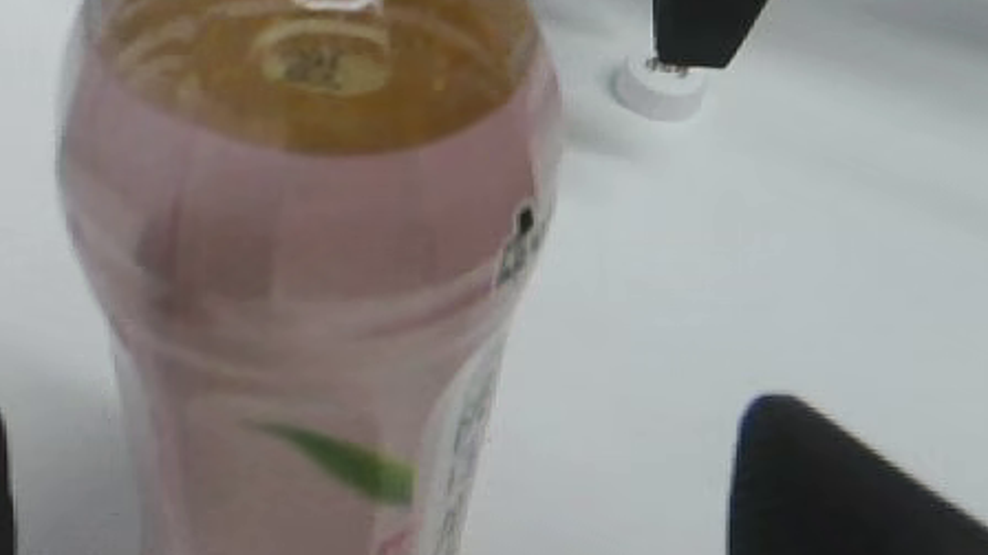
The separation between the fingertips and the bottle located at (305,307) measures 2.1cm.
